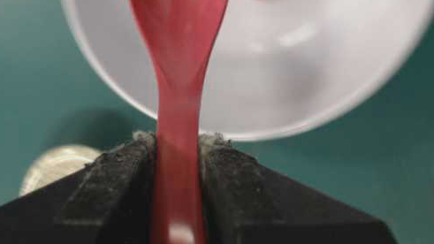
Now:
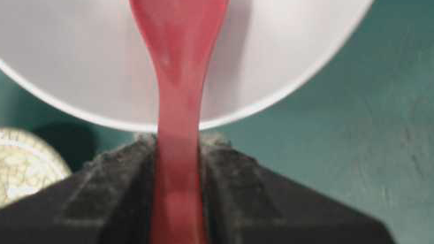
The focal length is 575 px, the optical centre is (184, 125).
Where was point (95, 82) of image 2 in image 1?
hidden
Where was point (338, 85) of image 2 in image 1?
[373, 145]
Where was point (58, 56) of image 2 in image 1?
[146, 73]
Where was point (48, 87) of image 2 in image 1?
[136, 91]
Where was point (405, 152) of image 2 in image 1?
[430, 212]
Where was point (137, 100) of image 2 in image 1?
[206, 114]
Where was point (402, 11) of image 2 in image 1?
[431, 86]
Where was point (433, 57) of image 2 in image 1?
out of view
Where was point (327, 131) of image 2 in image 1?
[360, 186]
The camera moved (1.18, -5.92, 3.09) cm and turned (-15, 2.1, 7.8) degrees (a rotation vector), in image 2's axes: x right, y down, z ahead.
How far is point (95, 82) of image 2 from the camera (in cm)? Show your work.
Same point in image 1: hidden, so can't triangulate
Depth ≈ 20.5 cm
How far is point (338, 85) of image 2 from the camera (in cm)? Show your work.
Same point in image 1: (373, 145)
Lens distortion: small
Without the rotation = (373, 145) rotated by (15, -2.1, -7.8) degrees = (346, -32)
Disparity in y = -32 − 85 = -117 px
Pixels from centre = -32 − 125 = -157 px
Depth = (focal length × move down − pixels from centre × move ahead) ÷ disparity = (575 × (-5.92) − (-157) × 3.09) ÷ (-117) = (-3404 − (-485.13)) ÷ (-117) = -2918.87 ÷ (-117) = 24.9 cm
